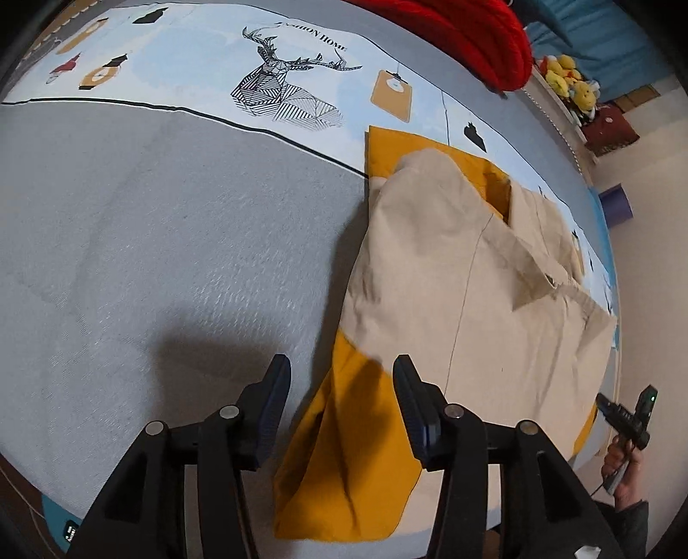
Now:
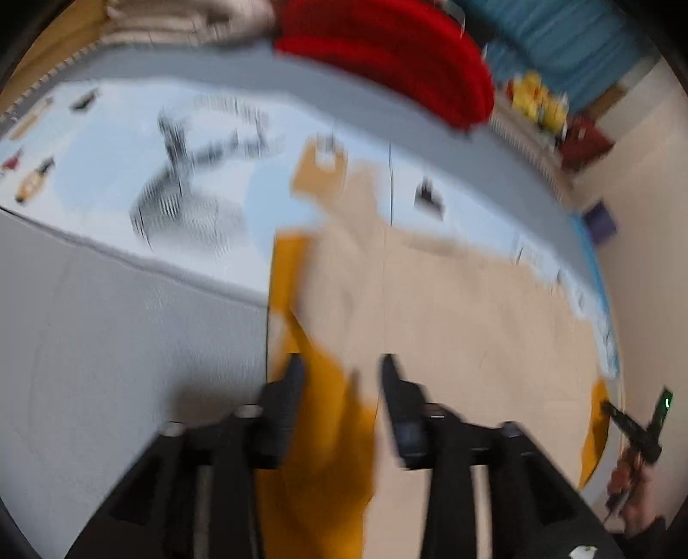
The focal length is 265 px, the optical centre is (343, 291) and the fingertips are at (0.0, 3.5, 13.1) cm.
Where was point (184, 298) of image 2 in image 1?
[290, 156]
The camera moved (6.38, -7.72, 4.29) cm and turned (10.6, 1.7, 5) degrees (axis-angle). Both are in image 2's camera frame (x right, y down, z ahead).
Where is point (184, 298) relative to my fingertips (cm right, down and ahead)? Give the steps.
Match in image 1: (290, 156)
Lens distortion: too large to triangulate
Depth by eye ≈ 17.8 cm
Right of the camera ≈ -12.2 cm
Down from the camera ≈ 0.6 cm
From the fingertips = (right, down, depth) − fingertips = (-12.2, 0.6, 17.8) − (0.0, 3.5, 13.1) = (-12.2, -2.9, 4.7) cm
Would closing now pinch that exact spot? no
